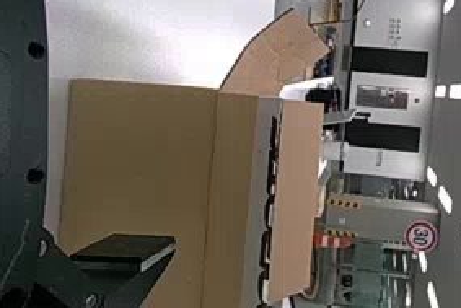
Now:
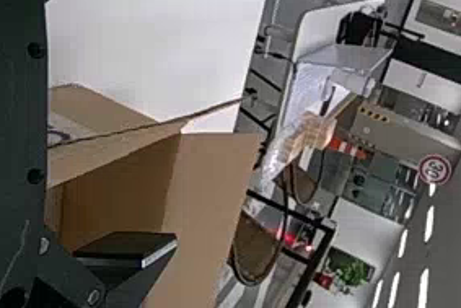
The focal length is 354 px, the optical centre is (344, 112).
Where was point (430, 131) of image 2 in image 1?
[403, 203]
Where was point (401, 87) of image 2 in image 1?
[362, 170]
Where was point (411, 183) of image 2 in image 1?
[400, 267]
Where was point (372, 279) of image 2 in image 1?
out of view
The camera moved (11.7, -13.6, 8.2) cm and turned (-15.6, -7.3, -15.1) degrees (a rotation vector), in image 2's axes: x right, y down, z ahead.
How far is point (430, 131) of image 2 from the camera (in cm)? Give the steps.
Match in image 1: (403, 203)
Lens distortion: small
With the camera's turn undone = (403, 203) rotated by (15.6, 7.3, 15.1) degrees = (434, 125)
Disparity in y = 125 - 131 = -6 px, too small to triangulate
Depth by eye ≈ 872.5 cm
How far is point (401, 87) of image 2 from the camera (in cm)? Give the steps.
Match in image 1: (362, 170)
Lens distortion: small
With the camera's turn undone = (362, 170) rotated by (15.6, 7.3, 15.1) degrees = (404, 83)
Disparity in y = 83 - 87 = -4 px, too small to triangulate
Depth by eye ≈ 1123.3 cm
